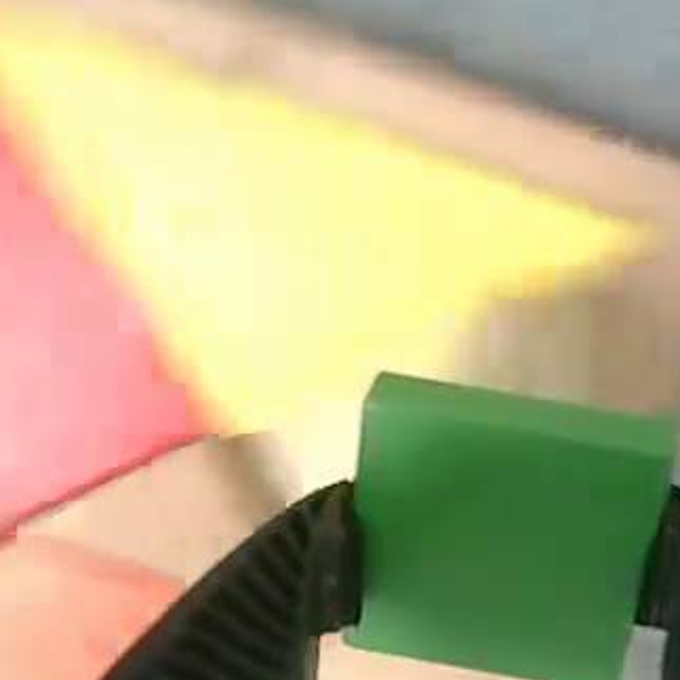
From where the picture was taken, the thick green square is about 4 inches away.
